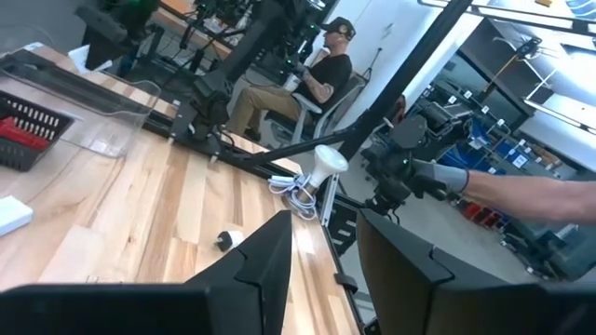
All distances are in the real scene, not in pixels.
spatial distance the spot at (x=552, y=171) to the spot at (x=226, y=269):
236 in
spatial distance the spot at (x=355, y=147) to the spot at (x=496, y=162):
207 in
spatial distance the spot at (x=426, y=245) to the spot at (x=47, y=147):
21 in
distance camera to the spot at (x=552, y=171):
181 in
